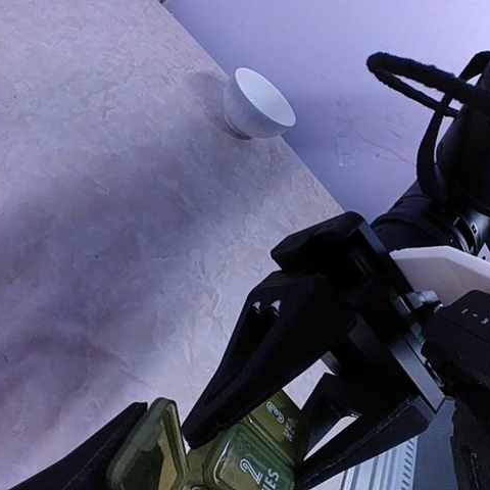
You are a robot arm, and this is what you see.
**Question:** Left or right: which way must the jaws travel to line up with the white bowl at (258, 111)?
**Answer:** Left, that's it.

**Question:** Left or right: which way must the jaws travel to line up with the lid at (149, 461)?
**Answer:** Left, that's it.

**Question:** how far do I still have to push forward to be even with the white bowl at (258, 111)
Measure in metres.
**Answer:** I'd say 0.416 m.

